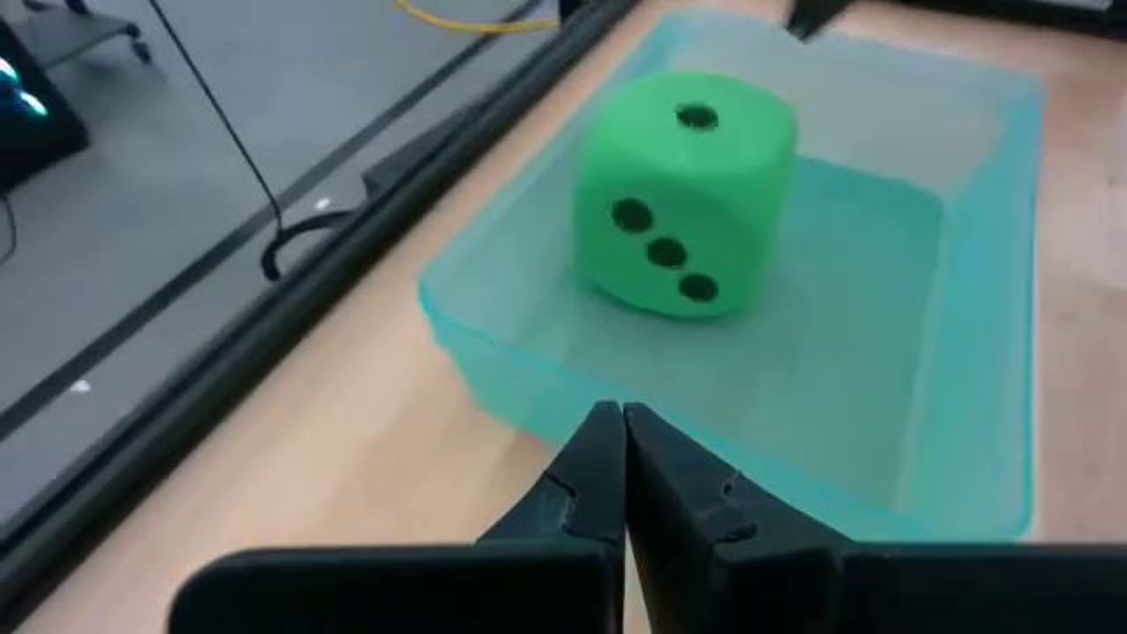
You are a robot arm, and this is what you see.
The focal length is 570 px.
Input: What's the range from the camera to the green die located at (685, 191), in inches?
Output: Depth: 8.0 in.
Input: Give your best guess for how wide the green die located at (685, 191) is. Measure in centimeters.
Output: About 7.9 cm across.
